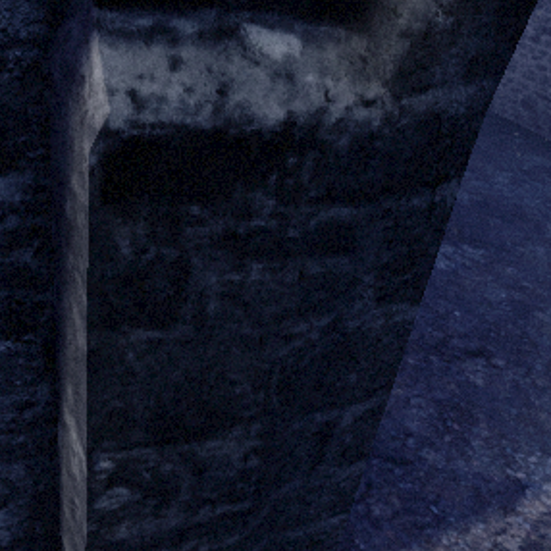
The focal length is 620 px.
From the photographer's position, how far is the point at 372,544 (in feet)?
11.4

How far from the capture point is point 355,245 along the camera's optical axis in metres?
1.95

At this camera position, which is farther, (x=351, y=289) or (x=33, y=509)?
(x=33, y=509)

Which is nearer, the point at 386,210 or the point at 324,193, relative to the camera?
the point at 324,193

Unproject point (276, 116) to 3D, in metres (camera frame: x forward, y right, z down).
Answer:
(1.61, 0.00, -0.42)

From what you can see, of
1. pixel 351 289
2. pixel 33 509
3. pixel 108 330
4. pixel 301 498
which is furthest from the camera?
pixel 301 498

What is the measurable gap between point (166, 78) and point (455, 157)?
3.22ft

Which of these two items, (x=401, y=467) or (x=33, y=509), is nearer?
(x=33, y=509)

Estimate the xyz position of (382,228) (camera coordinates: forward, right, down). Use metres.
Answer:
(1.97, 0.34, -0.15)

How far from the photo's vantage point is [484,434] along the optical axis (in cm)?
441

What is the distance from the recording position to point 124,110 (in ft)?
4.68

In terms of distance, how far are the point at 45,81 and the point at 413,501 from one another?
127 inches

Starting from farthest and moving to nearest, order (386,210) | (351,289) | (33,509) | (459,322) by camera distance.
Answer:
(459,322) → (33,509) → (351,289) → (386,210)

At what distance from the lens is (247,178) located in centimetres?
165

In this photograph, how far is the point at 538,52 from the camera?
11544 millimetres

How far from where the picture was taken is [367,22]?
1.68m

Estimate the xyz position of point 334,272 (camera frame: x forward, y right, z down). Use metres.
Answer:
(1.97, 0.19, -0.01)

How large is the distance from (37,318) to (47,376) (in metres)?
0.26

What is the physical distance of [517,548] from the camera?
3628 millimetres

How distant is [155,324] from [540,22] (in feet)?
39.3

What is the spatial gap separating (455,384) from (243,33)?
386cm

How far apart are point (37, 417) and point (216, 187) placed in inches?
47.5

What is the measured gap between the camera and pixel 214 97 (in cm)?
153
